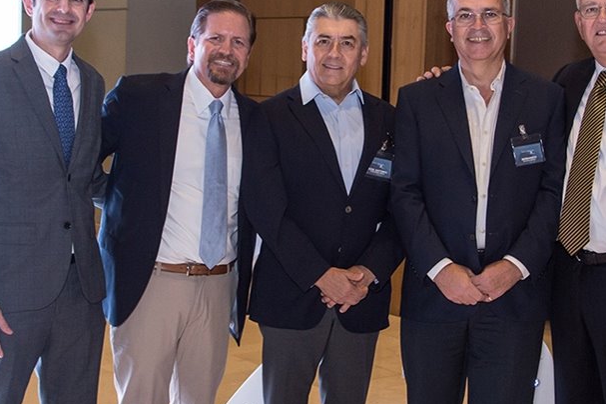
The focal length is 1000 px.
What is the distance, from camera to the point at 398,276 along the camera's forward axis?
710 centimetres

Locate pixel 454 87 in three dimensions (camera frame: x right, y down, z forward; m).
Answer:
(0.47, -0.35, 3.07)

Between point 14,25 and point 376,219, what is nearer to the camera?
point 376,219

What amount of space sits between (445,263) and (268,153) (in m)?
0.66

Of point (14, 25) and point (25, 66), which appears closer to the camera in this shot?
point (25, 66)

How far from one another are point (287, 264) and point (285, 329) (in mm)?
222

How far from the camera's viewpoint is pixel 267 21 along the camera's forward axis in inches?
364

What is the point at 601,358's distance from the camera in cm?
305

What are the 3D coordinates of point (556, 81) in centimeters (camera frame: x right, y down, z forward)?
(84, -40, 329)

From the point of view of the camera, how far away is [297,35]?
8.92m

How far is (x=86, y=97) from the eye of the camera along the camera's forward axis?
3.00m

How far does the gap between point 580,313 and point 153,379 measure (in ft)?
4.41

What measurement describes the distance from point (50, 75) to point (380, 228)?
3.71 feet

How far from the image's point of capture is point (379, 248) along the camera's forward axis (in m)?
3.20

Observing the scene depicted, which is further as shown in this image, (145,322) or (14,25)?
(14,25)

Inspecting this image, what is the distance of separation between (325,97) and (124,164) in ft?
2.18

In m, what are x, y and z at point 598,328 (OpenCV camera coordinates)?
(0.90, 0.39, 3.03)

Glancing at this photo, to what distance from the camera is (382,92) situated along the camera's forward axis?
7.07 meters

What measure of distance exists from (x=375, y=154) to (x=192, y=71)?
64 cm

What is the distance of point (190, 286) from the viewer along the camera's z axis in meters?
3.14

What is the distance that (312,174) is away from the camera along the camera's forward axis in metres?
3.15
